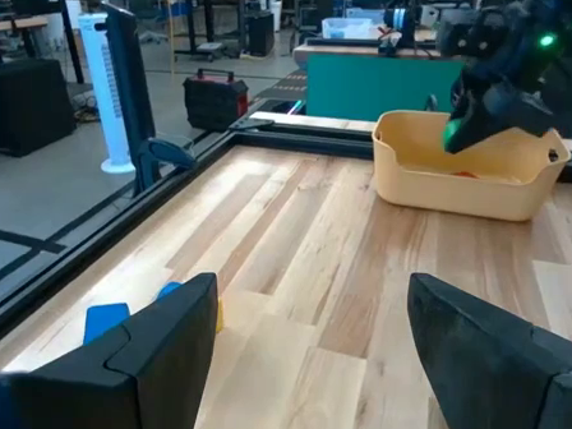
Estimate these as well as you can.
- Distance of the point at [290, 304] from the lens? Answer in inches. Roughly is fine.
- Roughly 14 inches
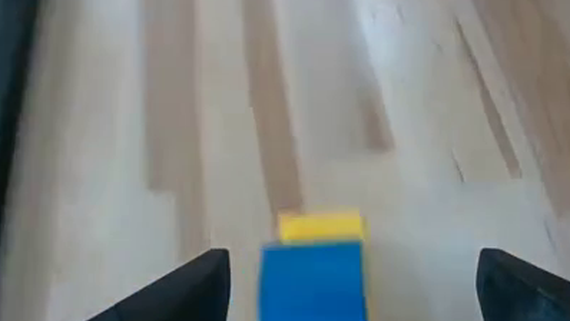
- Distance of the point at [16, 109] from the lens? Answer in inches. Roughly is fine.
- Roughly 10 inches
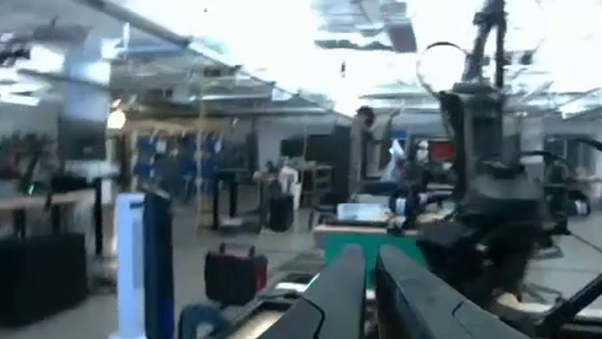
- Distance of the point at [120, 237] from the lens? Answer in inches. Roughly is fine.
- Roughly 103 inches
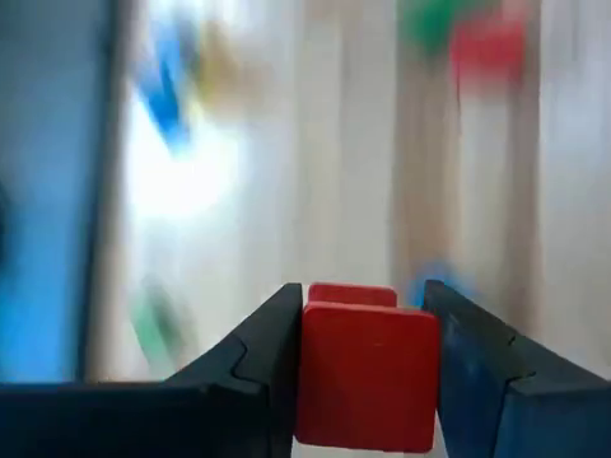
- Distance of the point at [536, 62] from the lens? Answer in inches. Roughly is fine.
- Roughly 9 inches
